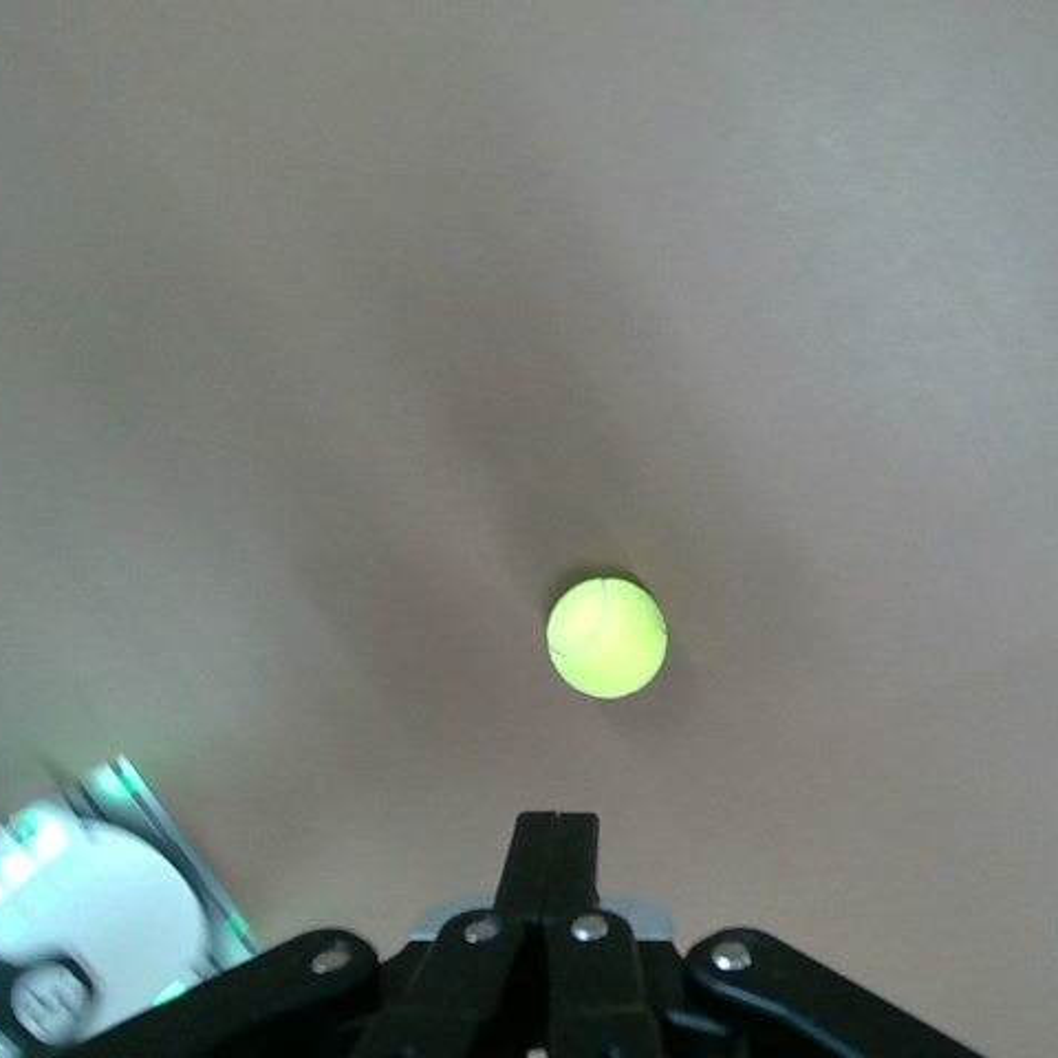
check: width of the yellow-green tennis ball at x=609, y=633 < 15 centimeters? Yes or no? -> Yes
